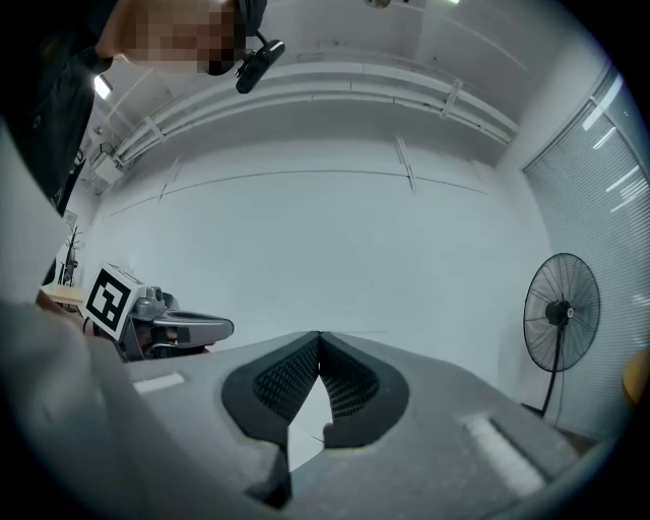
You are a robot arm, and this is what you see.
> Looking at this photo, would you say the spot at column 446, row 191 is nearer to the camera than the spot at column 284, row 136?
yes
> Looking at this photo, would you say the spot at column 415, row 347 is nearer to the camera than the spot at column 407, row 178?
yes
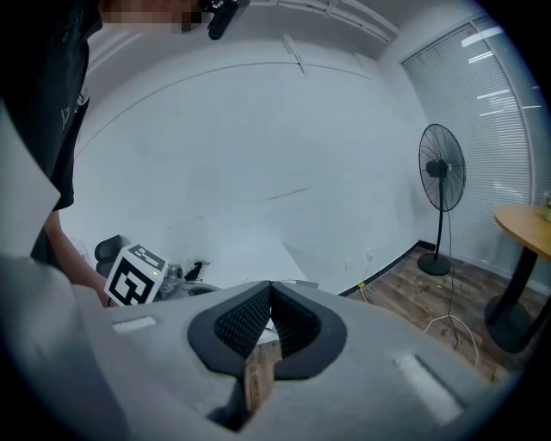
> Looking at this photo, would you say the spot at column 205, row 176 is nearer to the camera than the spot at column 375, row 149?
yes
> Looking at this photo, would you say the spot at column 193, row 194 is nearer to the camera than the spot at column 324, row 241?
yes
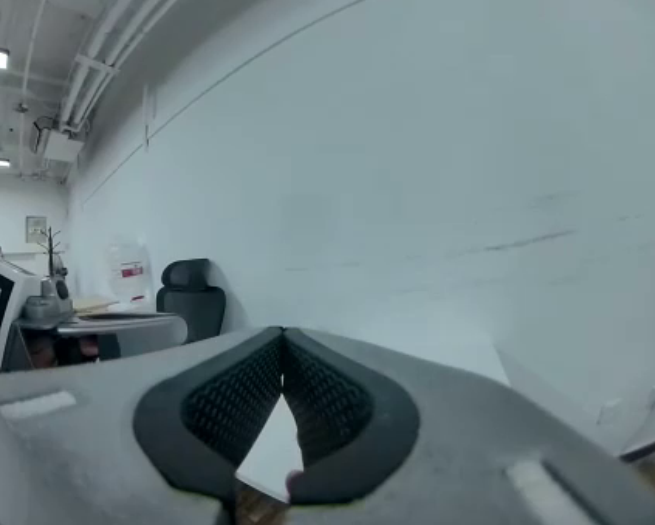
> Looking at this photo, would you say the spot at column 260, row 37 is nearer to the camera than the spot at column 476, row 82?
no
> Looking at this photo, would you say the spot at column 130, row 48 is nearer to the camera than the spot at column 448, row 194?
no
